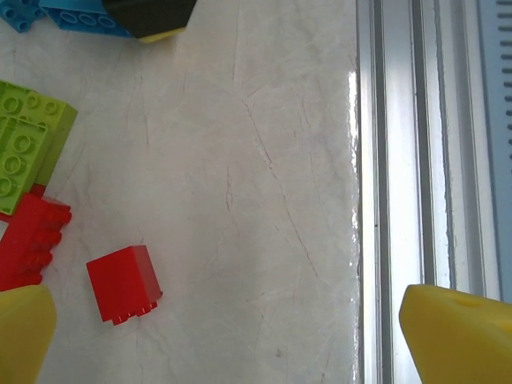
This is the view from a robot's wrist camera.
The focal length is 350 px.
(1) If this photo were mirrored side-to-side, on which side of centre would the red lego at (126, 289) be: right or left?
Solution: Right.
(2) Would the centre of the photo get closer to the red lego at (126, 289) if the red lego at (126, 289) were nudged slightly rightward?
Solution: Yes.
(3) Which half of the frame is the worse place to drop a tool that must not touch the lime green brick at (20, 150), right or left?
Solution: Left.
(4) If the image is revealed gradually from the bottom up, which of the red lego at (126, 289) or the lime green brick at (20, 150) appears last?
Solution: The lime green brick.
(5) Sharing only one half of the picture, right or left, which half would mostly leave out the lime green brick at (20, 150)?
Solution: Right.
